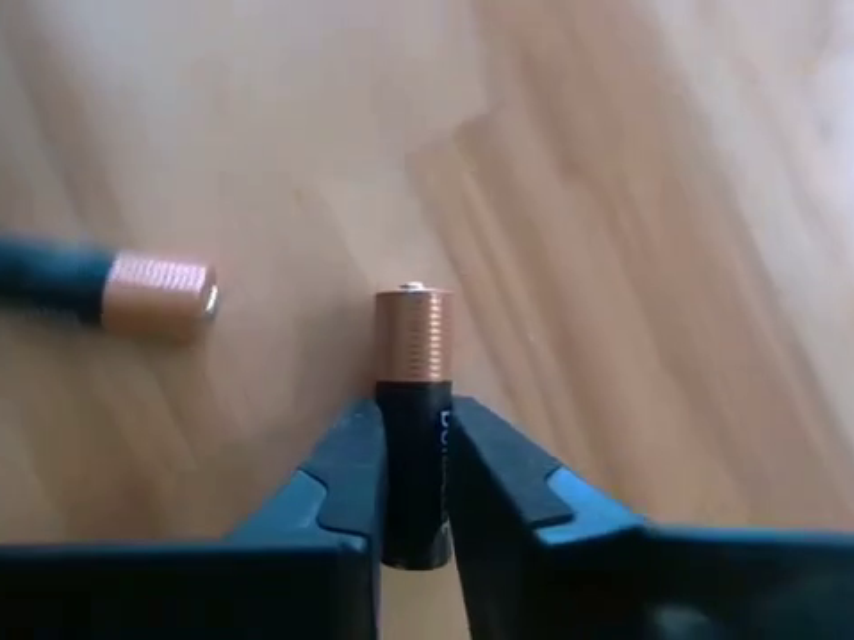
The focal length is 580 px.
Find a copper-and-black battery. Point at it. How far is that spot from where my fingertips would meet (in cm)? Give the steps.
Where the fingertips would meet: at (413, 420), depth ≈ 10.9 cm
Copper-and-black battery: at (412, 309), depth ≈ 9.7 cm
Ahead = object depth − fingertip depth = 9.7 − 10.9 = -1.2 cm
Right of the fingertips ≈ -0.1 cm
Down from the fingertips ≈ -2.1 cm
Distance = √(ahead² + right² + down²) = √((-1.2)² + (-0.1)² + (-2.1)²) = 2.4 cm
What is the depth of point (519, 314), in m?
0.109
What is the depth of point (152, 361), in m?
0.104
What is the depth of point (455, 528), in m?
0.086
